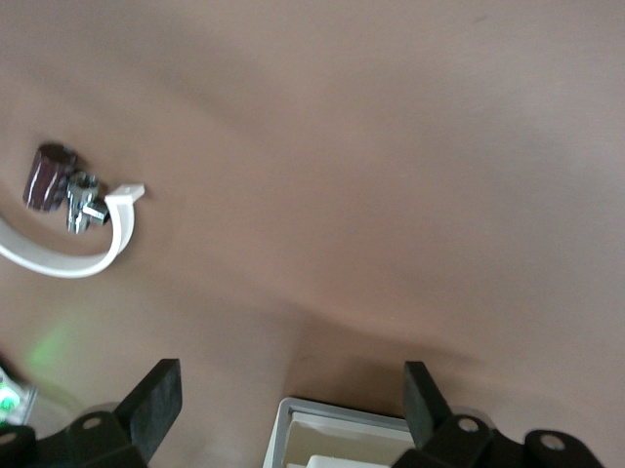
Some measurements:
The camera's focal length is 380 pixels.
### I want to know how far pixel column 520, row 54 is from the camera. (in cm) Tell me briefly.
Close to 26.8 centimetres.

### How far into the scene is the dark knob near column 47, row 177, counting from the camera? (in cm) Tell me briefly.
About 32.6 centimetres.

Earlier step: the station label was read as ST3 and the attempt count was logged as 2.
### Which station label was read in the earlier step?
ST3

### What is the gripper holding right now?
Nothing

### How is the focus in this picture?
Somewhat soft

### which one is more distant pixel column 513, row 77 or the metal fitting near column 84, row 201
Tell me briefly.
Probably the metal fitting near column 84, row 201.

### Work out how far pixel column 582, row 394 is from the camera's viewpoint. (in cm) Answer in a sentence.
The depth is 45.9 centimetres.

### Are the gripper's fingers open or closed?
The gripper is open, with a wide gap between its two fingers.

